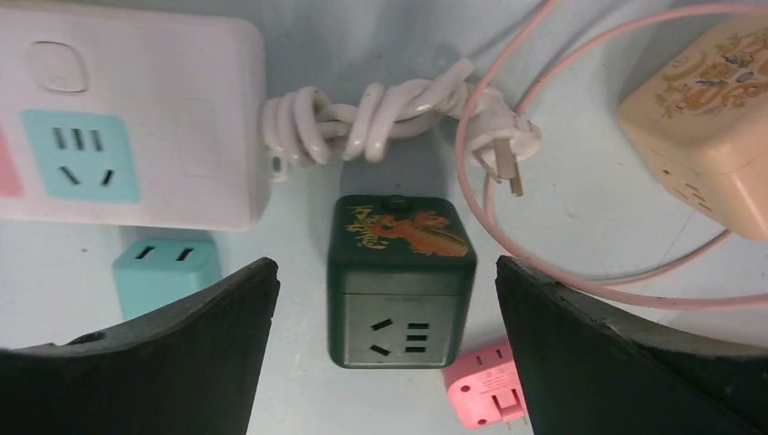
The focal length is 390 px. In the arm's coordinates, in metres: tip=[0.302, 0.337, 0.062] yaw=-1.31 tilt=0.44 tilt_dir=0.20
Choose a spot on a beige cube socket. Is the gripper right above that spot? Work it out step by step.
Beige cube socket: at (695, 113)
Going straight down, the gripper lands at: (385, 263)
Gap right in the picture ≈ 0.109 m
Gap up in the picture ≈ 0.056 m
Picture right, in the arm's axes = (cos(yaw), sin(yaw)) = (cos(-1.31), sin(-1.31)) = (0.258, -0.966)
Picture up, in the arm's axes = (-sin(yaw), cos(yaw)) = (0.966, 0.258)
Move = gap right * picture right + gap up * picture up = 0.109 * (0.258, -0.966) + 0.056 * (0.966, 0.258) = (0.082, -0.091) m
Target = tip + move = (0.302, 0.337) + (0.082, -0.091) = (0.384, 0.246) m
Length of the move = sqrt(0.082^2 + (-0.091)^2) = 0.122 m
Lined up (within 0.02 m)? 0.122 >= 0.02, so no
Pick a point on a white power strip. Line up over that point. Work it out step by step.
White power strip: at (134, 86)
Going straight down, the gripper lands at: (385, 263)
Gap right in the picture ≈ -0.083 m
Gap up in the picture ≈ 0.065 m
Picture right, in the arm's axes = (cos(yaw), sin(yaw)) = (cos(-1.31), sin(-1.31)) = (0.258, -0.966)
Picture up, in the arm's axes = (-sin(yaw), cos(yaw)) = (0.966, 0.258)
Move = gap right * picture right + gap up * picture up = -0.083 * (0.258, -0.966) + 0.065 * (0.966, 0.258) = (0.041, 0.097) m
Target = tip + move = (0.302, 0.337) + (0.041, 0.097) = (0.343, 0.434) m
Length of the move = sqrt(0.041^2 + 0.097^2) = 0.105 m
Lined up to begin with (within 0.02 m)? 0.105 >= 0.02, so no
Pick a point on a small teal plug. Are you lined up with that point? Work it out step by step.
Small teal plug: at (164, 269)
Going straight down, the gripper lands at: (385, 263)
Gap right in the picture ≈ -0.097 m
Gap up in the picture ≈ -0.014 m
Picture right, in the arm's axes = (cos(yaw), sin(yaw)) = (cos(-1.31), sin(-1.31)) = (0.258, -0.966)
Picture up, in the arm's axes = (-sin(yaw), cos(yaw)) = (0.966, 0.258)
Move = gap right * picture right + gap up * picture up = -0.097 * (0.258, -0.966) + (-0.014) * (0.966, 0.258) = (-0.039, 0.090) m
Target = tip + move = (0.302, 0.337) + (-0.039, 0.090) = (0.263, 0.427) m
Length of the move = sqrt((-0.039)^2 + 0.090^2) = 0.098 m
Lined up (within 0.02 m)? 0.098 >= 0.02, so no
